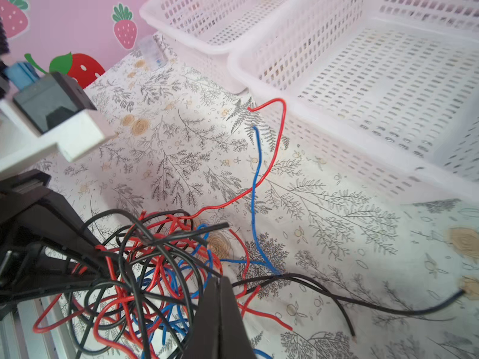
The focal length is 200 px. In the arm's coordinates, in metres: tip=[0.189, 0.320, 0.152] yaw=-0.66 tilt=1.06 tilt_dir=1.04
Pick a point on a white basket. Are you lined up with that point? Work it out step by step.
White basket: at (389, 76)
Spot straight below the gripper: (247, 302)
Gap right in the picture ≈ 0.229 m
Gap up in the picture ≈ 0.258 m
Picture right, in the arm's axes = (cos(yaw), sin(yaw)) = (cos(-0.66), sin(-0.66)) = (0.790, -0.613)
Picture up, in the arm's axes = (-sin(yaw), cos(yaw)) = (0.613, 0.790)
Move = gap right * picture right + gap up * picture up = 0.229 * (0.790, -0.613) + 0.258 * (0.613, 0.790) = (0.339, 0.063) m
Goal = tip + move = (0.189, 0.320) + (0.339, 0.063) = (0.528, 0.383) m
Length of the move = sqrt(0.339^2 + 0.063^2) = 0.345 m
Lined up (within 0.02 m)? 0.345 >= 0.02, so no
